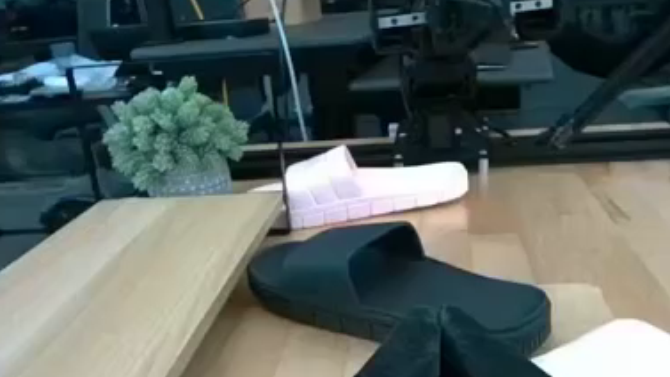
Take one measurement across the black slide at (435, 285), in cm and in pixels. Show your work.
Real size ≈ 23.2 cm
Edges: (249, 268), (546, 296)
Size in pixels = √((546 − 249)² + (296 − 268)²) = 298 px
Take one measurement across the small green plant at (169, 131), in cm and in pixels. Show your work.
Real size ≈ 13.5 cm
Edges: (110, 152), (229, 111)
Size in pixels = √((229 − 110)² + (152 − 111)²) = 126 px
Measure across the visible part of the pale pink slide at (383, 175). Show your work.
Real size ≈ 19.6 cm
Edges: (288, 194), (455, 162)
Size in pixels = √((455 − 288)² + (194 − 162)²) = 170 px
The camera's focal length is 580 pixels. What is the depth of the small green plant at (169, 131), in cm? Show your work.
Depth = focal length × real size / size in pixels = 580 × 13.5 / 126 = 62.1 cm
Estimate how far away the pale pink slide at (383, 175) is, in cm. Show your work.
Depth = focal length × real size / size in pixels = 580 × 19.6 / 170 = 66.9 cm
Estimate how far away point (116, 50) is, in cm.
212.3
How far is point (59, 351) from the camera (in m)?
0.352
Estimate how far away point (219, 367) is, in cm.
39.7
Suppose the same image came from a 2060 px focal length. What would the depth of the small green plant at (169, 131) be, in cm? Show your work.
Depth = focal length × real size / size in pixels = 2060 × 13.5 / 126 = 220.7 cm
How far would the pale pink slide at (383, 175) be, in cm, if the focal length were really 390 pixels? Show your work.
Depth = focal length × real size / size in pixels = 390 × 19.6 / 170 = 45.0 cm
